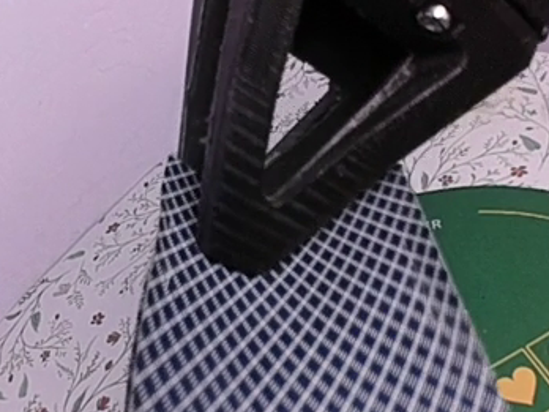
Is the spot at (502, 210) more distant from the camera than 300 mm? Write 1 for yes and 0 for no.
1
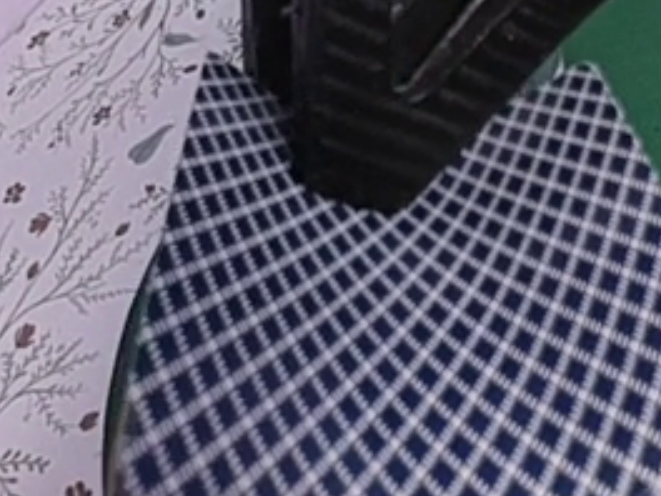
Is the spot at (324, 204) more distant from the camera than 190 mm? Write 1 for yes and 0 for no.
0
